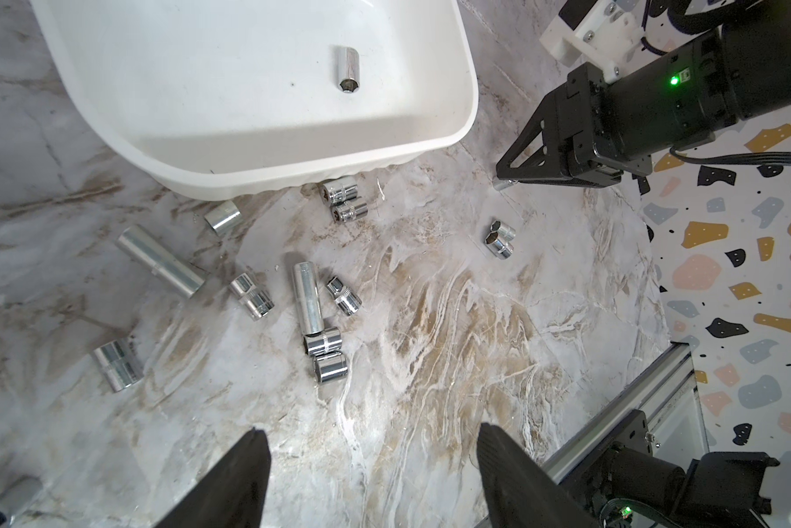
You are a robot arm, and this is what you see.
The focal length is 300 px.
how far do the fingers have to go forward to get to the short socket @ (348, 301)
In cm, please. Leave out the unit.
12.8
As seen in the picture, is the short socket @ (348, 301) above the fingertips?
yes
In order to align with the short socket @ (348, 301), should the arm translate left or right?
left
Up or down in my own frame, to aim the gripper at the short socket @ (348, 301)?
down
